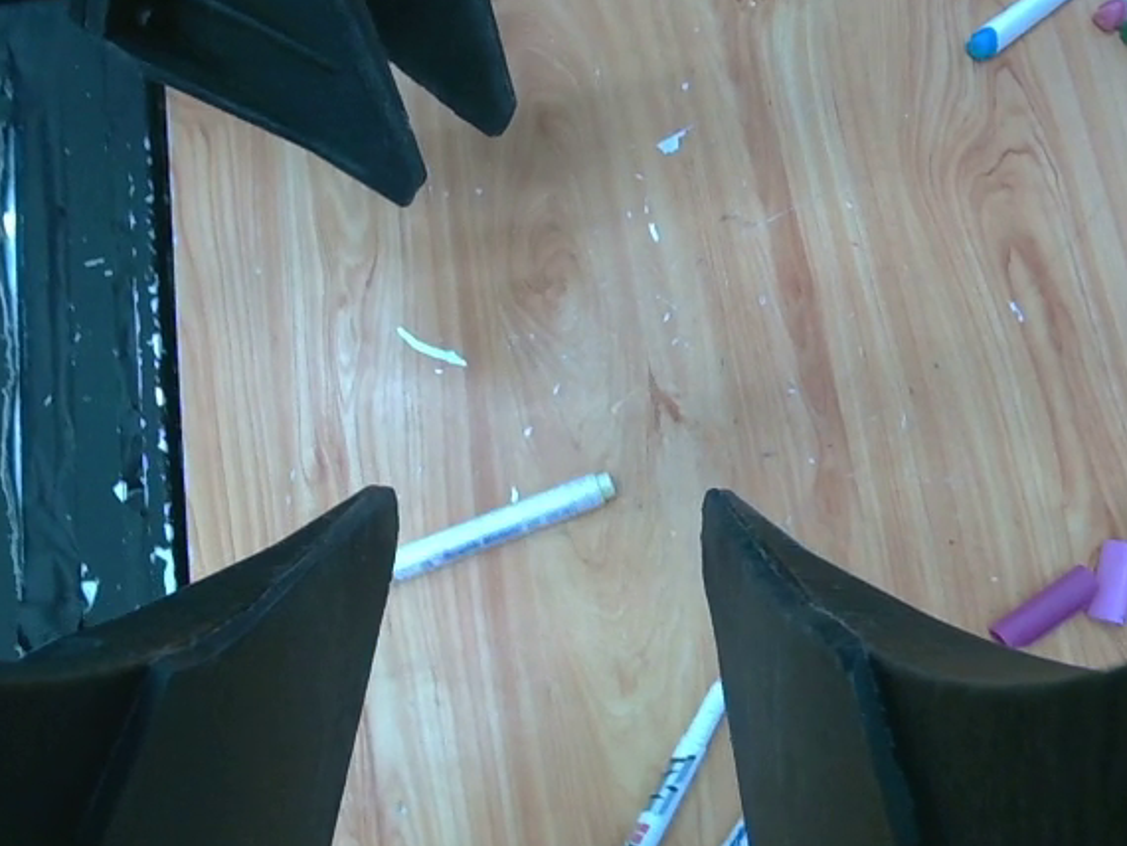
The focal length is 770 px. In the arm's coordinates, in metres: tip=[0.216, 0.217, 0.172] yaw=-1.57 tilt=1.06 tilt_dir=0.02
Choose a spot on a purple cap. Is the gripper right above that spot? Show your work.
Purple cap: at (1120, 556)
Going straight down, the gripper lands at: (576, 537)
Offset right in the picture ≈ 0.204 m
Offset up in the picture ≈ -0.008 m
Picture right, in the arm's axes = (cos(yaw), sin(yaw)) = (cos(-1.57), sin(-1.57)) = (0.001, -1.000)
Picture up, in the arm's axes = (-sin(yaw), cos(yaw)) = (1.000, 0.001)
Move = offset right × picture right + offset up × picture up = 0.204 × (0.001, -1.000) + (-0.008) × (1.000, 0.001) = (-0.008, -0.204) m
New position = tip + move = (0.216, 0.217) + (-0.008, -0.204) = (0.208, 0.013) m
Distance to move = √((-0.008)² + (-0.204)²) = 0.204 m
Lined up (within 0.02 m)? 0.204 ≥ 0.02, so no
